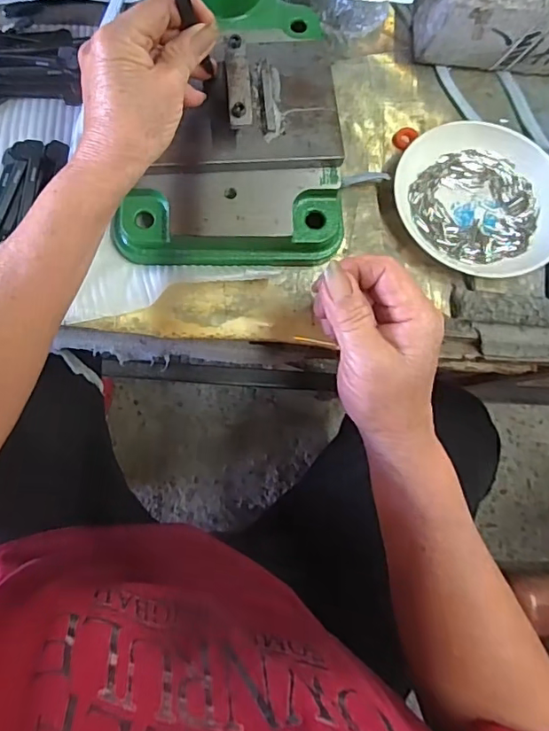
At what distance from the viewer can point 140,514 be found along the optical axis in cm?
50.3

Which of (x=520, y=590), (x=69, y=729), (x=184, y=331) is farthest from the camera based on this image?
(x=520, y=590)

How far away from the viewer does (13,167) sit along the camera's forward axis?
334 mm

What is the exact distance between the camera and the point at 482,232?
1.300 ft

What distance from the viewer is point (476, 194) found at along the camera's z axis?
1.312ft

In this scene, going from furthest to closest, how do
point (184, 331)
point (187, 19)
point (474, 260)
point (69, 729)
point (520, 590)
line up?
point (520, 590), point (474, 260), point (184, 331), point (187, 19), point (69, 729)

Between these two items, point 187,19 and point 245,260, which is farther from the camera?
point 245,260

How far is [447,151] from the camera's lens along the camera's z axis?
0.400 meters

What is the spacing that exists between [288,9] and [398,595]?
0.423 m

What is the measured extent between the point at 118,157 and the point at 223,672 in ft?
0.864

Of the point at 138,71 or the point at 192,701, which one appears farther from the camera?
the point at 192,701

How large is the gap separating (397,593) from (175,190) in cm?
29.1

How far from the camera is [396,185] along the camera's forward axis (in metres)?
0.376

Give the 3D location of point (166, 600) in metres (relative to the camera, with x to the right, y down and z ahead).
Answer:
(-0.068, 0.128, 0.324)

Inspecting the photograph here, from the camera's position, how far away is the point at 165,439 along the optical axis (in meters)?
0.861

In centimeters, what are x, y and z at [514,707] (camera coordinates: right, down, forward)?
(11.3, 16.4, 33.7)

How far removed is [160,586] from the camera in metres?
0.340

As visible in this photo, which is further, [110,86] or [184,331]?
[184,331]

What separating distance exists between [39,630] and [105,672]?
0.124ft

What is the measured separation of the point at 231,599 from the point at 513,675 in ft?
0.493

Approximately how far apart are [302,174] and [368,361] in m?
0.139

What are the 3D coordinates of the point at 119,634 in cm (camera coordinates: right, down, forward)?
(-8.3, 12.9, 28.1)

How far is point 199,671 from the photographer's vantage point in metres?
0.282
